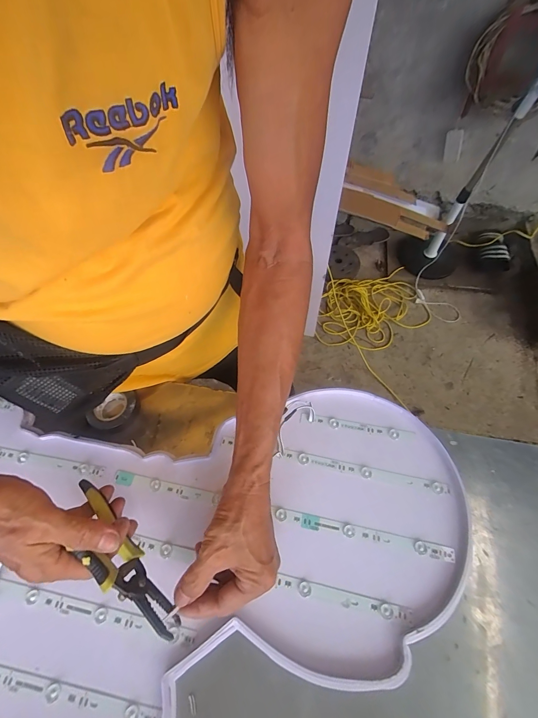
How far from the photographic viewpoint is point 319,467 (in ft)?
1.320

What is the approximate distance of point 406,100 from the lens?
1309 mm

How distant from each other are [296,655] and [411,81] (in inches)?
68.13

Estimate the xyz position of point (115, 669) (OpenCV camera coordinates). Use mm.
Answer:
(-147, 296, 312)

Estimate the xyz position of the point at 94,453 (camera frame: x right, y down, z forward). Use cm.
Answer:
(-22.3, 12.0, 41.7)

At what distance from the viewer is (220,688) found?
1.014 ft

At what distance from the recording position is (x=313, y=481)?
39.4 centimetres

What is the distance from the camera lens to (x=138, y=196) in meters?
0.229

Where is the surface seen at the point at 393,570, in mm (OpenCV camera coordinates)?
(131, 223, 346)

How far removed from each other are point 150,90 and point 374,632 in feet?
1.540

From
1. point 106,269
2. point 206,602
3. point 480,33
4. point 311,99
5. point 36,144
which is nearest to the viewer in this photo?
point 36,144

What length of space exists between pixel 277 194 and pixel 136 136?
112 millimetres

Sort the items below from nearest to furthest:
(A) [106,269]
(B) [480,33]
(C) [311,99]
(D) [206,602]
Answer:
(C) [311,99] < (A) [106,269] < (D) [206,602] < (B) [480,33]

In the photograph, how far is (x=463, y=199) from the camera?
4.608ft

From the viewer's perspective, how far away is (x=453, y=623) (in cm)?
32.9

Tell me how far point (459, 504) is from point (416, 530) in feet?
0.200

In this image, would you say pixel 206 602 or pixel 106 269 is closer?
pixel 106 269

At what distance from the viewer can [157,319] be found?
12.37 inches

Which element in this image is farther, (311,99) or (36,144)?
(311,99)

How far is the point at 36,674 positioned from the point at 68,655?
0.097 feet

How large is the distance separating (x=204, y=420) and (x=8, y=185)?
0.326 m

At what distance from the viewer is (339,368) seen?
1403 mm

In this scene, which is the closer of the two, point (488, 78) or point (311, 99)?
point (311, 99)
